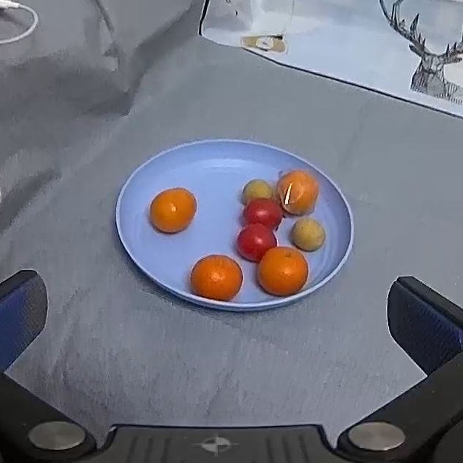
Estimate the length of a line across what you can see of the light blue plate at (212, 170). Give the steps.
Physical size ~ 19.2 cm
Opposite edges: (117, 225), (353, 225)
Size in the image = 353 - 117 = 236 px
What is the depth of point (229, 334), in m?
0.373
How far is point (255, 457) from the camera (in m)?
0.054
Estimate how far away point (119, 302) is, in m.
0.389
